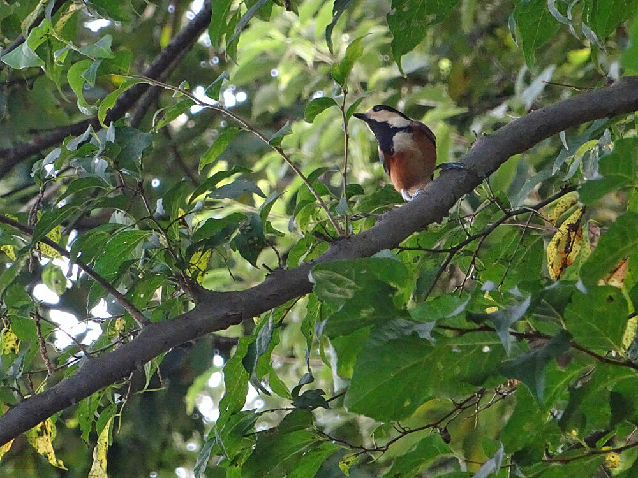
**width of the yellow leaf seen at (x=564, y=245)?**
Best guess: 2.7 cm.

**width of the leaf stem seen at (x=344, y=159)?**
Best guess: 0.3 cm.

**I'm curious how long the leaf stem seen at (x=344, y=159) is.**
Estimated 12.2 cm.

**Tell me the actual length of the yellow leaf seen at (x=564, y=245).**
Roughly 6.8 cm.

